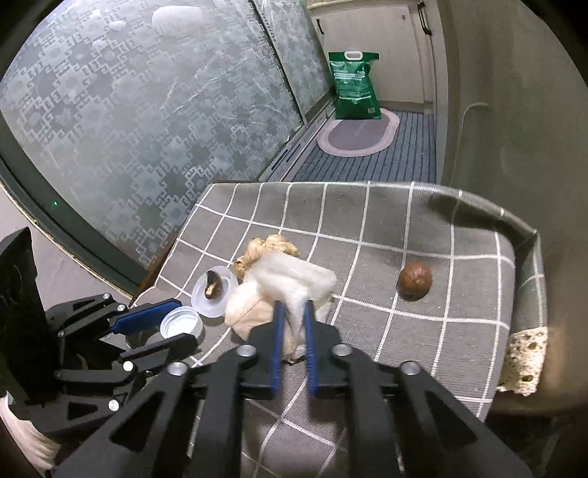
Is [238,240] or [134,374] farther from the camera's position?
[238,240]

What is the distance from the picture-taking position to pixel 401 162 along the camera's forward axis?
806 mm

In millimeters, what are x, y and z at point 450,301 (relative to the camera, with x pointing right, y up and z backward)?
(88, -30, -102)

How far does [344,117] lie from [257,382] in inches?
53.29

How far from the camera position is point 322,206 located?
165mm

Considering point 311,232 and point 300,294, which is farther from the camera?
point 311,232

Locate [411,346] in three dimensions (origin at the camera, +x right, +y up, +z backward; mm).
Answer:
(62, -52, -99)

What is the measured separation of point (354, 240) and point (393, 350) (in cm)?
7.8

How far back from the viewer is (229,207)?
8.34 inches

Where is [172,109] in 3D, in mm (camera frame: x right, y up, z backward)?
(-316, 362, -443)

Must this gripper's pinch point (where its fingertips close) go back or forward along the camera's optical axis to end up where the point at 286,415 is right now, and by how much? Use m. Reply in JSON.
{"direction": "back", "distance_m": 0.036}

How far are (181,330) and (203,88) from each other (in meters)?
0.656

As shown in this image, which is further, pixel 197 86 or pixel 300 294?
pixel 197 86

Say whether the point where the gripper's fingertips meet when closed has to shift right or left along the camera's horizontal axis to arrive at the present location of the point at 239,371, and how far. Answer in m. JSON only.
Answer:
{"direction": "left", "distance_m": 0.020}

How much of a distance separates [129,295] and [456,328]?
23.88 inches

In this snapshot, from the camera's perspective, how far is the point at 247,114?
2.202 feet

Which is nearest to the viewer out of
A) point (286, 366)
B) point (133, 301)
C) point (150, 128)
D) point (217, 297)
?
point (286, 366)

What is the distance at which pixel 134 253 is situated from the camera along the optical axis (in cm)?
46.4

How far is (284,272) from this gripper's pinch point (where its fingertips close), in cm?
2.3

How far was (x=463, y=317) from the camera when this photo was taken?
9.1cm

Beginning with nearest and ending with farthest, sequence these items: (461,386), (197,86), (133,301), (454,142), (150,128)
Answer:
(461,386)
(133,301)
(454,142)
(150,128)
(197,86)

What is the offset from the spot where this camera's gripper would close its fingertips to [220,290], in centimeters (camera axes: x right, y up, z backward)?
(-5.4, 0.6, -2.8)

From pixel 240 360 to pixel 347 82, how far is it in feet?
4.312

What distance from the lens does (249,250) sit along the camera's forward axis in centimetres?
15.7

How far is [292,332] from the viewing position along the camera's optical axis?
0.117 meters

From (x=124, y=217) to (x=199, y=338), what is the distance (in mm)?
464

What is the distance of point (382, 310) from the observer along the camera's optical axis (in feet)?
0.396
